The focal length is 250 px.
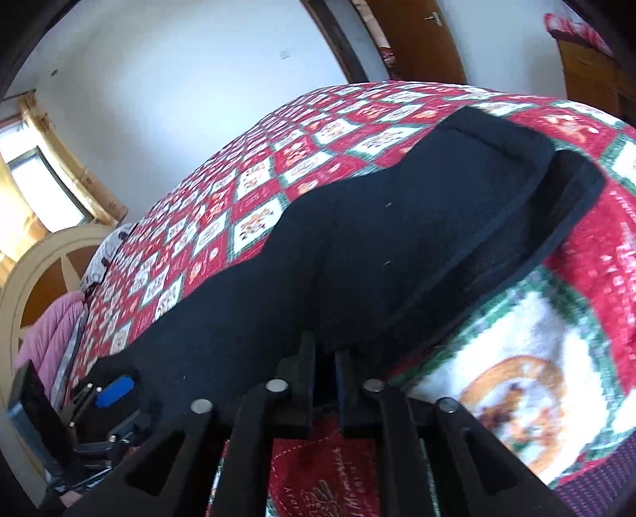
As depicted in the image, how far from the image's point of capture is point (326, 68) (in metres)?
1.69

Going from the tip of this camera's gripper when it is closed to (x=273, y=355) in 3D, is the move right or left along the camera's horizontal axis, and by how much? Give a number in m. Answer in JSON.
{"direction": "left", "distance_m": 0.029}

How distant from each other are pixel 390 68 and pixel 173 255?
410.2cm

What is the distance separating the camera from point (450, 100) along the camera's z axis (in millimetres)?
247

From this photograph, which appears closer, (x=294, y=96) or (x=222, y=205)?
(x=222, y=205)

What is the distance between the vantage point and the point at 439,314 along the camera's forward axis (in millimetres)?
96

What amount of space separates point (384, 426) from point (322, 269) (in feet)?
0.33

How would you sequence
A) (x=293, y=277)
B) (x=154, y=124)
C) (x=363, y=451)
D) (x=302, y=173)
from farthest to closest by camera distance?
(x=154, y=124), (x=302, y=173), (x=293, y=277), (x=363, y=451)

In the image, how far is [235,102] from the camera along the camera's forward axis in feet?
5.47

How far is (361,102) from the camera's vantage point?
1.654ft

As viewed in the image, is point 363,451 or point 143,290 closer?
point 363,451

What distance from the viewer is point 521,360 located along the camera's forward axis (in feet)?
0.20

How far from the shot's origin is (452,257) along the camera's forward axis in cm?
10.2

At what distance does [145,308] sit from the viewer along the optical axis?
344 mm

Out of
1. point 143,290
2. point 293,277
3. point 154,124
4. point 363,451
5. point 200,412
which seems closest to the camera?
point 200,412

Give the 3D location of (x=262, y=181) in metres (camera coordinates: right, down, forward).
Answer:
(-0.103, -0.166, 0.409)

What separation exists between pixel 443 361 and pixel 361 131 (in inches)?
14.39

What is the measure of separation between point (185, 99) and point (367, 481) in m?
2.44

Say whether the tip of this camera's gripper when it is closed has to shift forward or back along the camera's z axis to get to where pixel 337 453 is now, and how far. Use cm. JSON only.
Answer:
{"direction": "back", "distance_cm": 3.7}

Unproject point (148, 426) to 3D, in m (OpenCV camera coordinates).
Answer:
(-0.142, 0.126, 0.135)

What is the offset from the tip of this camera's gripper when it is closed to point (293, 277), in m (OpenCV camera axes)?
(-0.018, -0.034, 0.027)

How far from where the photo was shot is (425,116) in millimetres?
242

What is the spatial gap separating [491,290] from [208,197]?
602 millimetres

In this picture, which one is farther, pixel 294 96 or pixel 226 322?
pixel 294 96

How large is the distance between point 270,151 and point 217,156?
0.78m

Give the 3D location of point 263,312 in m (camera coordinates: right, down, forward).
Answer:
(-0.038, 0.026, 0.160)

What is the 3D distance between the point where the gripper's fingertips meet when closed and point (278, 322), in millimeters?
35
